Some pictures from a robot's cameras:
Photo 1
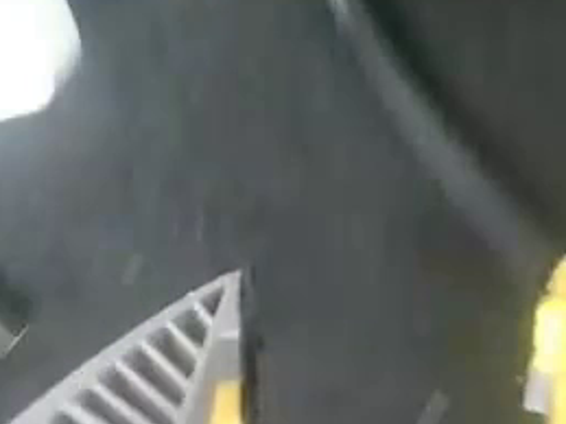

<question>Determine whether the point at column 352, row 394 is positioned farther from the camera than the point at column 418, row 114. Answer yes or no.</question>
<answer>Yes</answer>
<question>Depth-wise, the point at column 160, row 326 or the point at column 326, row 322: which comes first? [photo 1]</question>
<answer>The point at column 160, row 326</answer>
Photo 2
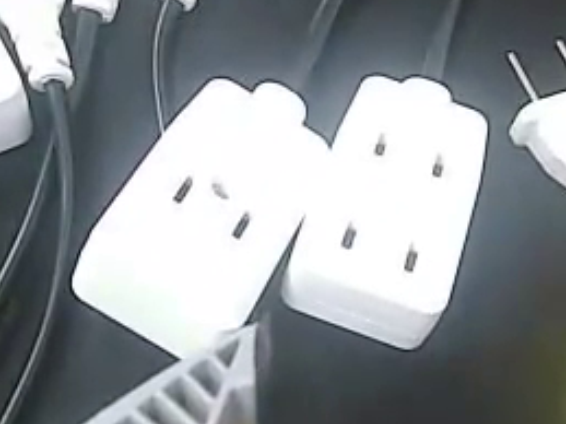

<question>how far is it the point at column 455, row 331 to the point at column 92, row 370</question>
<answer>2.8 in</answer>
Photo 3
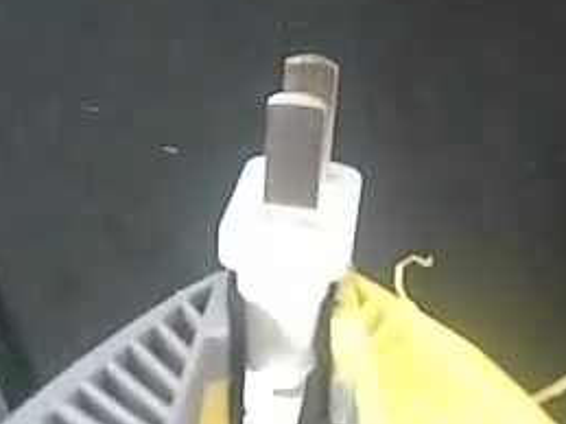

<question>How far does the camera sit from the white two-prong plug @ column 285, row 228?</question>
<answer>4.9 in</answer>
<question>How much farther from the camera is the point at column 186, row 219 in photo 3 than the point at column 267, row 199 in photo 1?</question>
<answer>1.9 in</answer>
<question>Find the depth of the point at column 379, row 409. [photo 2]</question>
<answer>7.5 in</answer>
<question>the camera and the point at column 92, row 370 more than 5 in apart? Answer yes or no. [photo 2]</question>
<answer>Yes</answer>
